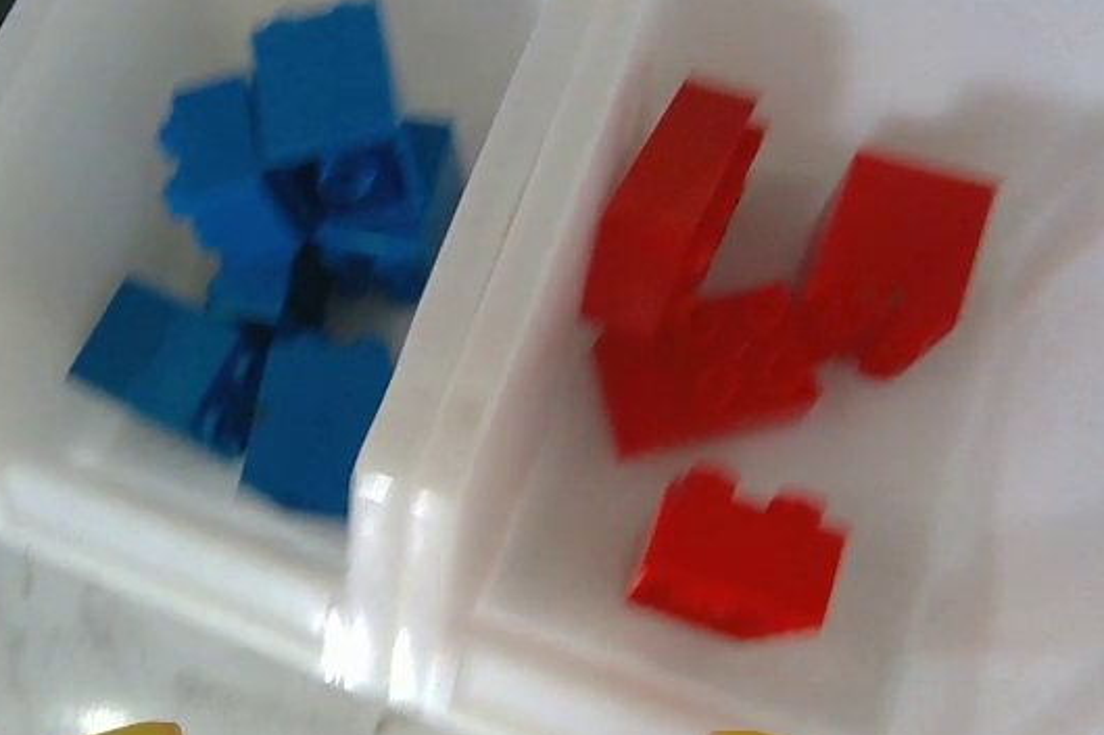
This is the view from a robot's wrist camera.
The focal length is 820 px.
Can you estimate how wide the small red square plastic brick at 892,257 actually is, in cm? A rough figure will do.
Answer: I'd say 3 cm.
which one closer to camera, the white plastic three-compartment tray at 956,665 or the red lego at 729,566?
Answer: Should be the red lego.
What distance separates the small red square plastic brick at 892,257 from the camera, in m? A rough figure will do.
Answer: About 0.18 m from the camera.
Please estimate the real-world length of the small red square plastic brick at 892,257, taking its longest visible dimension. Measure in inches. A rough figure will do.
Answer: My estimate is 2 in.
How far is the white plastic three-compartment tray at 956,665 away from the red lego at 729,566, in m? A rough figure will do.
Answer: approx 0.06 m
